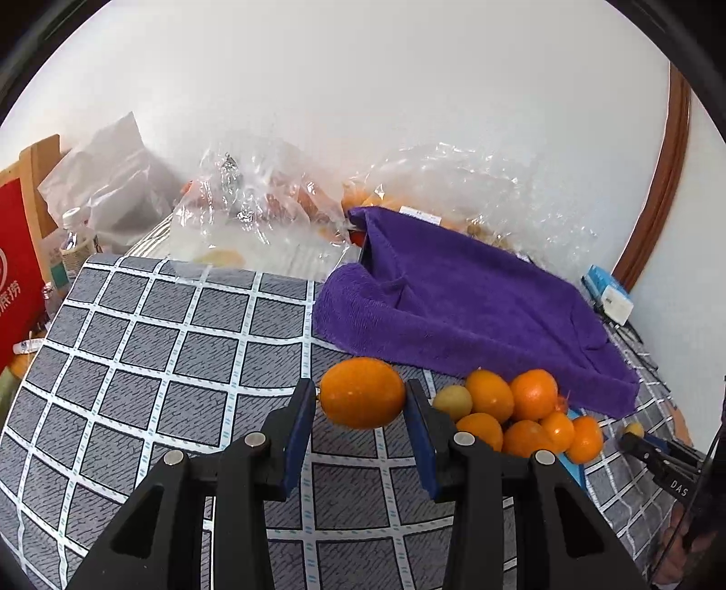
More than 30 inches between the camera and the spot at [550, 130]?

No.

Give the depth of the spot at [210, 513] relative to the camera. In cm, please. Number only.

8.5

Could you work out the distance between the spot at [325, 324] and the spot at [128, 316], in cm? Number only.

14.3

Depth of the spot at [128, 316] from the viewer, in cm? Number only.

14.5

